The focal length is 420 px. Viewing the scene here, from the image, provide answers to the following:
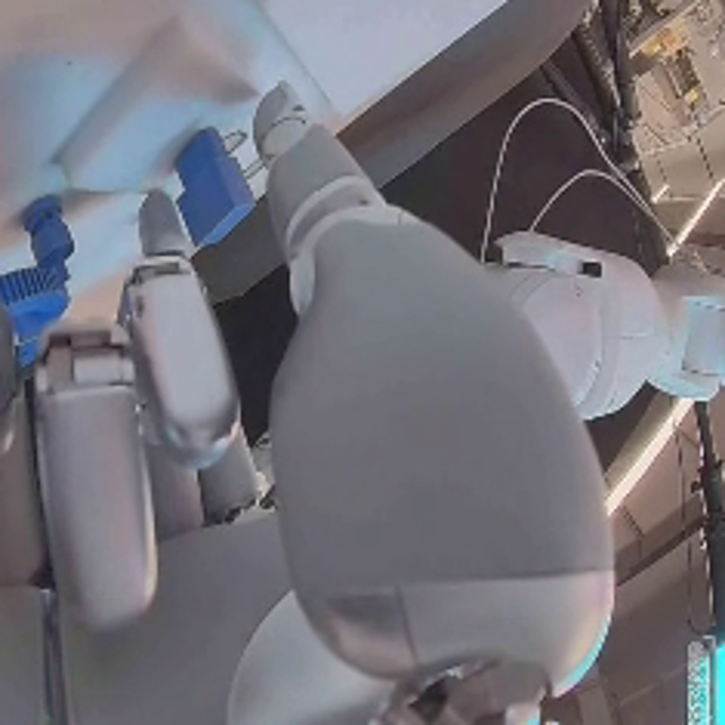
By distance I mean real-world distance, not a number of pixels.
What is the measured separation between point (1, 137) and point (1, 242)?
4.8 centimetres

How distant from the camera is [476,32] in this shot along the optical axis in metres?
0.232

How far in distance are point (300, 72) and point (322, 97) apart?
0.105 feet

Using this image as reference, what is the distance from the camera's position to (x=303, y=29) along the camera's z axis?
103 millimetres

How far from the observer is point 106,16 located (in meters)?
0.062

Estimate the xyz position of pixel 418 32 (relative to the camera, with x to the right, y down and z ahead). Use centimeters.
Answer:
(3.0, -11.6, 16.2)

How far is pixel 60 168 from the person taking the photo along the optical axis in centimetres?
9.2

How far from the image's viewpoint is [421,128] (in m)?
0.395

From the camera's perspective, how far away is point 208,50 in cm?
8.8

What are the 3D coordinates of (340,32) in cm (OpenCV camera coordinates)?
(-0.4, -8.6, 11.8)

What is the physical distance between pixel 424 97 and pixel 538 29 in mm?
151

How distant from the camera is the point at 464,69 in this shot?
0.964 ft

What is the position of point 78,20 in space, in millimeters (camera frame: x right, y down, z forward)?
(-55, -54, 57)

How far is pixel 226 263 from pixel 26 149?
0.298 m

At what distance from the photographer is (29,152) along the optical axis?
3.05 inches

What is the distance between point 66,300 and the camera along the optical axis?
0.146 metres
